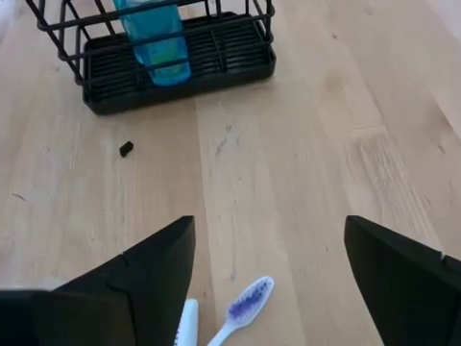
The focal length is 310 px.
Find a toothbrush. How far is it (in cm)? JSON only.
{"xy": [245, 308], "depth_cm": 16.2}
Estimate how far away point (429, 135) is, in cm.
22.8
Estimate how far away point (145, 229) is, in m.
0.202
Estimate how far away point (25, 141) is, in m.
0.243
